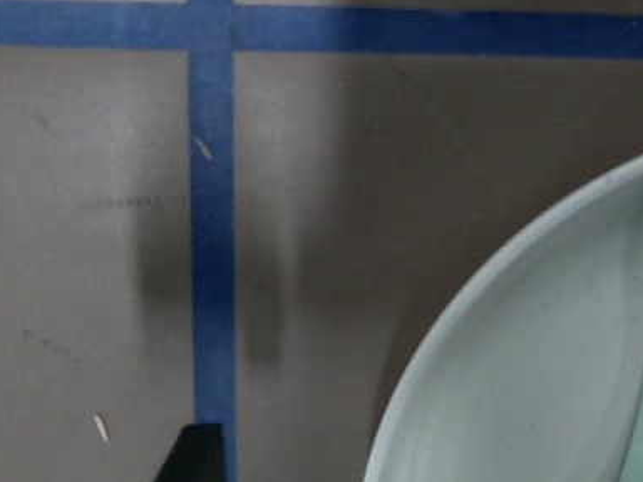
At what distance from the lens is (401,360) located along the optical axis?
192 mm

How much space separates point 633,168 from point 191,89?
4.02 inches

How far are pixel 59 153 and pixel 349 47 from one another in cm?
6.8

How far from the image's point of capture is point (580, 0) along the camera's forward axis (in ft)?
0.556

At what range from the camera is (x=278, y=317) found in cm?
18.8

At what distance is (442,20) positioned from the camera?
0.557ft

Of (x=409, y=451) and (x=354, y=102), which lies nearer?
(x=354, y=102)

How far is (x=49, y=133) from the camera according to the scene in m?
0.174

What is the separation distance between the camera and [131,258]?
0.182 m

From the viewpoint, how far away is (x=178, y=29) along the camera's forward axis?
0.553 ft

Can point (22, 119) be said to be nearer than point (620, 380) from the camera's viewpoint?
Yes

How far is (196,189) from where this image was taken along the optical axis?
0.178m

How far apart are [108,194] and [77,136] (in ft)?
0.047

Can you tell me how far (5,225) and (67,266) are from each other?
0.64 inches

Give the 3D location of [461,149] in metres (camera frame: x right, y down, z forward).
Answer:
(0.032, -0.021, 0.178)

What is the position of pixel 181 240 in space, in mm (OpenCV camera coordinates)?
(-32, 0, 182)

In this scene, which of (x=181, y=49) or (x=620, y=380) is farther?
(x=620, y=380)

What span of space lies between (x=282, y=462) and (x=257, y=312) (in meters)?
0.041

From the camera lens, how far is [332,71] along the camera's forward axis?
6.78 inches

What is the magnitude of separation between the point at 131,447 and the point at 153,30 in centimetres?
10.0

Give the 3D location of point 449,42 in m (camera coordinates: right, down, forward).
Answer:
(0.029, -0.045, 0.171)
